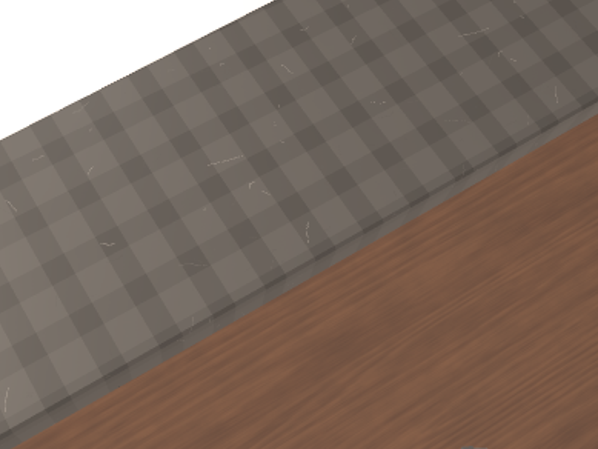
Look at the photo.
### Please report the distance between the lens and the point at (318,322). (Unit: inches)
Approx. 50.3 inches

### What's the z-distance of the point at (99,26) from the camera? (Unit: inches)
Approx. 18.8 inches

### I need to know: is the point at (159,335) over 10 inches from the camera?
Yes

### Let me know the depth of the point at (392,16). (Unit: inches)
Approx. 19.9 inches

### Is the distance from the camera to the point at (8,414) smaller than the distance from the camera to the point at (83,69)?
Yes

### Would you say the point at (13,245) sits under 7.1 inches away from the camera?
No

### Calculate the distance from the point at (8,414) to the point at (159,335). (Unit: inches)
Approx. 3.2 inches

